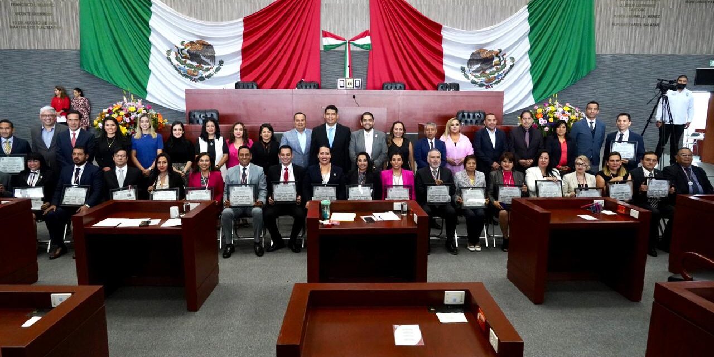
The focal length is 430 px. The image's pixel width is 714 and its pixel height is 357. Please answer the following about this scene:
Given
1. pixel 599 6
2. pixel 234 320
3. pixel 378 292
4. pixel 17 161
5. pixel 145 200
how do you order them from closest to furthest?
pixel 378 292, pixel 234 320, pixel 145 200, pixel 17 161, pixel 599 6

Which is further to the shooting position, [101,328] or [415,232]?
[415,232]

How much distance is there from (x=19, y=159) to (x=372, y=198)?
4358 millimetres

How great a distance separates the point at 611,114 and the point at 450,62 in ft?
13.8

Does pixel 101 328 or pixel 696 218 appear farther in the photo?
pixel 696 218

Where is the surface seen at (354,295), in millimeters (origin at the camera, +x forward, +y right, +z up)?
(2039, -12, -548)

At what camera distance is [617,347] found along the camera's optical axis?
302 centimetres

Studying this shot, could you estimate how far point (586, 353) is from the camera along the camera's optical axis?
292 cm

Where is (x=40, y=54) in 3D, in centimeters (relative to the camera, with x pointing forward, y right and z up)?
(963, -702, 275)

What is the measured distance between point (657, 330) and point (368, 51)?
8523 millimetres

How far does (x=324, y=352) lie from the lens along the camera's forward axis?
1.70 meters

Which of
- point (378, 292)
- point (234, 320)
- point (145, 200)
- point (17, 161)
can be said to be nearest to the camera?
point (378, 292)

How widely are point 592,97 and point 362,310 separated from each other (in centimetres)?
1025

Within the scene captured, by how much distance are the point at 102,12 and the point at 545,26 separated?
9338mm

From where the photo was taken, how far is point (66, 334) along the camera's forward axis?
1.88m

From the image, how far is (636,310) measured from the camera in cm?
361

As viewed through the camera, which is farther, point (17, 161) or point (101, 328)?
point (17, 161)

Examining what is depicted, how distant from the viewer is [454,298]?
205 cm

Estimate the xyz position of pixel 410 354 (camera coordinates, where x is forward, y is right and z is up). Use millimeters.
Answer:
(1690, 207, -685)

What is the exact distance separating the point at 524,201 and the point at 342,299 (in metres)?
2.61

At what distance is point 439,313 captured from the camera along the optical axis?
2.02m

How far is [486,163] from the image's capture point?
6102 mm

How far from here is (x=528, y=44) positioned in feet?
31.4
